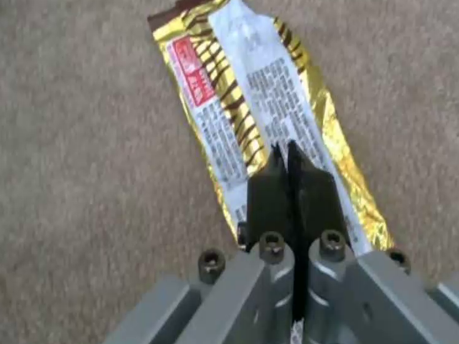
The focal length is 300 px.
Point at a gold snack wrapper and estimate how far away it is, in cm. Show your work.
Pixel: (254, 94)
Edges: (204, 156), (332, 102)
Apparent size = √((332 − 204)² + (156 − 102)²) = 139 px
Real size ≈ 7.4 cm
Distance = focal length × real size / apparent size = 300 × 7.4 / 139 = 16.0 cm
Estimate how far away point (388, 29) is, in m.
0.18
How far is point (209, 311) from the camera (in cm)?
7.0
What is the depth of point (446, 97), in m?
0.17
